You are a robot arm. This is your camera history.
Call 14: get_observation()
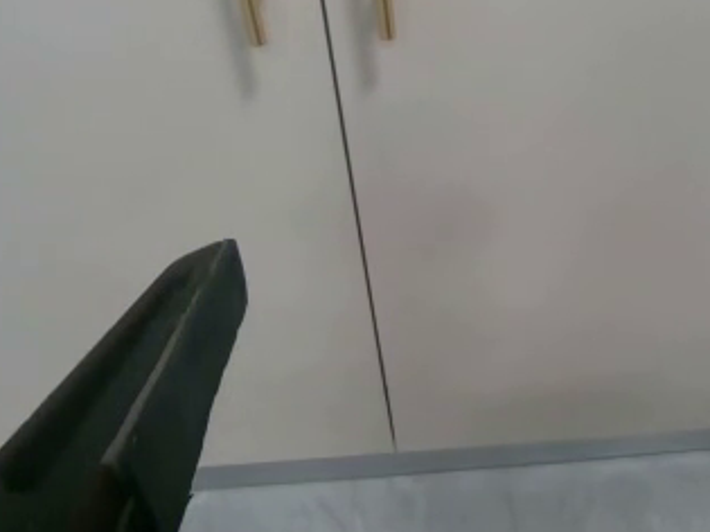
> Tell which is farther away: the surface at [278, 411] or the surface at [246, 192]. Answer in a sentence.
Comparing the surface at [278, 411] with the surface at [246, 192], the object at greater depth is the surface at [278, 411].
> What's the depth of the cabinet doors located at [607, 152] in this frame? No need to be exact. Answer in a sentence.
The camera is separated from the cabinet doors located at [607, 152] by 515 millimeters.
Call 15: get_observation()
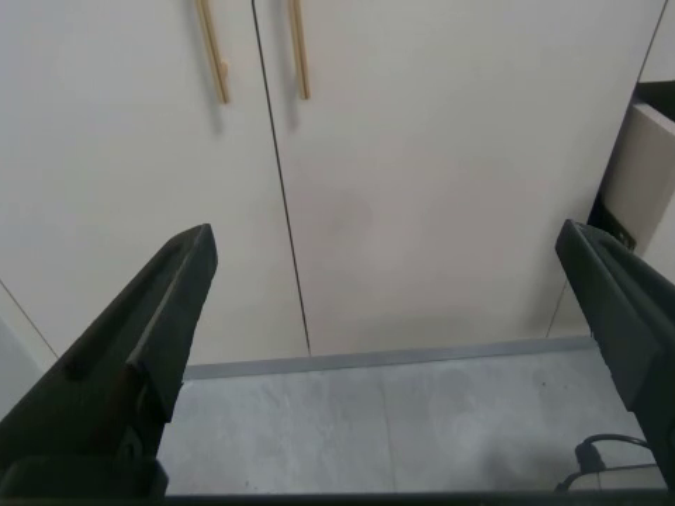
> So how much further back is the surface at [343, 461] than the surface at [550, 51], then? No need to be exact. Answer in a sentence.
Compared with the surface at [550, 51], the surface at [343, 461] is farther from the lens by 272 millimeters.
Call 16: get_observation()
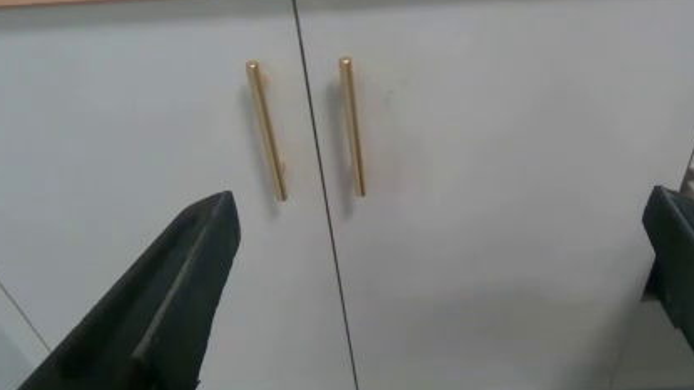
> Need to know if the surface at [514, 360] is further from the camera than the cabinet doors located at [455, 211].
Yes.
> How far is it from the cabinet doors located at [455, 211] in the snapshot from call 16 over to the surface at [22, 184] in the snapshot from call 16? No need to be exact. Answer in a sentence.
Measured in 3D, the distance from the cabinet doors located at [455, 211] in the snapshot from call 16 to the surface at [22, 184] in the snapshot from call 16 is 414 millimeters.
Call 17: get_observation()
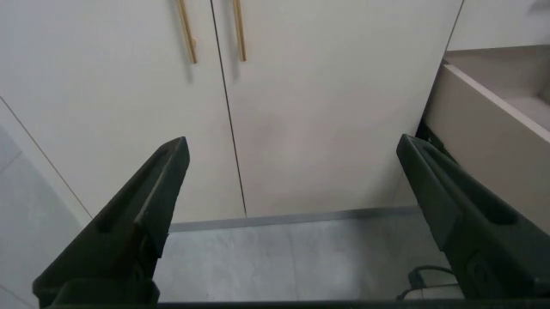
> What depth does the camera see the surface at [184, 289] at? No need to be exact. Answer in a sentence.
Looking through the camera, the surface at [184, 289] is about 716 millimeters away.
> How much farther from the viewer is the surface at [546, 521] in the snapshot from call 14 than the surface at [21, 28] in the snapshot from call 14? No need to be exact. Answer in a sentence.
The surface at [546, 521] in the snapshot from call 14 sits deeper in the scene than the surface at [21, 28] in the snapshot from call 14, by 305 millimeters.
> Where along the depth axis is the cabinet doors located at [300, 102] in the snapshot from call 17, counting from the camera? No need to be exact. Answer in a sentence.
The cabinet doors located at [300, 102] in the snapshot from call 17 appears at a camera distance of 526 millimeters.
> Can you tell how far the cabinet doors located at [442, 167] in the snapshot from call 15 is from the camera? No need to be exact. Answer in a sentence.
The depth of the cabinet doors located at [442, 167] in the snapshot from call 15 is 529 millimeters.
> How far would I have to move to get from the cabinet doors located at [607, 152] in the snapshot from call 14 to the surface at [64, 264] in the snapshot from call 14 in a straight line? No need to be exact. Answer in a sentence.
The cabinet doors located at [607, 152] in the snapshot from call 14 and the surface at [64, 264] in the snapshot from call 14 sit about 401 millimeters from each other.
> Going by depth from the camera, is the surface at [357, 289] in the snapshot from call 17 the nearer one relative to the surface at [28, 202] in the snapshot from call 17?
No.
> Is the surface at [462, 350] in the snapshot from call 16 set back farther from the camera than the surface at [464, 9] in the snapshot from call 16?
Yes.
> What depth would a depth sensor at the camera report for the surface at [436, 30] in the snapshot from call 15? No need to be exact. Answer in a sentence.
Seen from the camera, the surface at [436, 30] in the snapshot from call 15 lies at a depth of 431 millimeters.
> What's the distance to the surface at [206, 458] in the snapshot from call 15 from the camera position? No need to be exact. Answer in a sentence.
The distance from the camera to the surface at [206, 458] in the snapshot from call 15 comes out to 737 millimeters.
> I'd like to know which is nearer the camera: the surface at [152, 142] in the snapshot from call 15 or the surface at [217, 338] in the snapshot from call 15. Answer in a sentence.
Between the surface at [217, 338] in the snapshot from call 15 and the surface at [152, 142] in the snapshot from call 15, the nearer to the camera turns out to be the surface at [152, 142] in the snapshot from call 15.
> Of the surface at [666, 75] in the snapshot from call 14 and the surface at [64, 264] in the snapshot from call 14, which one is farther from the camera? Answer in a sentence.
Of the two, the surface at [64, 264] in the snapshot from call 14 and the surface at [666, 75] in the snapshot from call 14, the farther is the surface at [64, 264] in the snapshot from call 14.
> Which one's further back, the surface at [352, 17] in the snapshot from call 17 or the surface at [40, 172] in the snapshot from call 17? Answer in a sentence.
Between the surface at [352, 17] in the snapshot from call 17 and the surface at [40, 172] in the snapshot from call 17, the greater distance from the camera belongs to the surface at [40, 172] in the snapshot from call 17.
